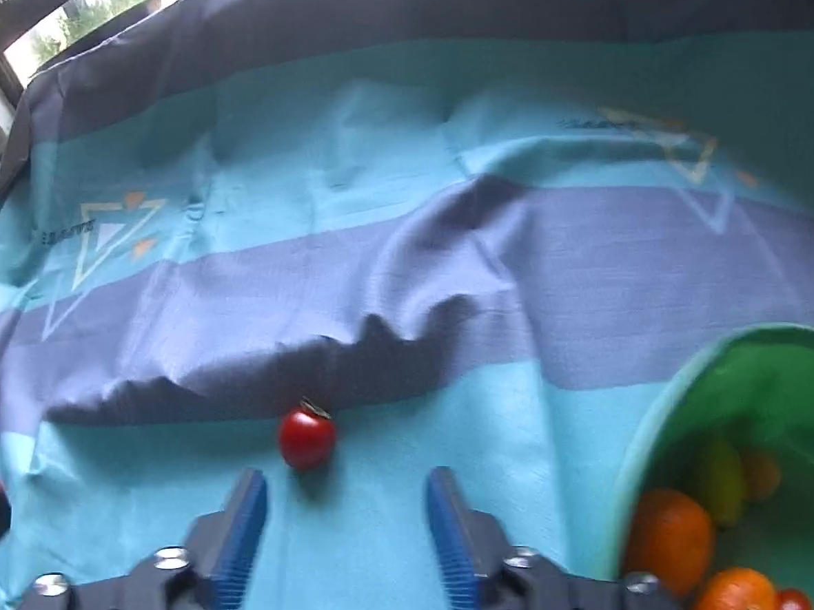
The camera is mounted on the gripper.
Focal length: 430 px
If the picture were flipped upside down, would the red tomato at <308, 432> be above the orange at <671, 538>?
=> no
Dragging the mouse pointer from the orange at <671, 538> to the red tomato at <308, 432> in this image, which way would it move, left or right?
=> left
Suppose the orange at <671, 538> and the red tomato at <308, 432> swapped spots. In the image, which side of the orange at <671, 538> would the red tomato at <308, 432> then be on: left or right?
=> right
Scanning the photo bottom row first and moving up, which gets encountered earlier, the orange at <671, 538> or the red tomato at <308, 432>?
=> the orange
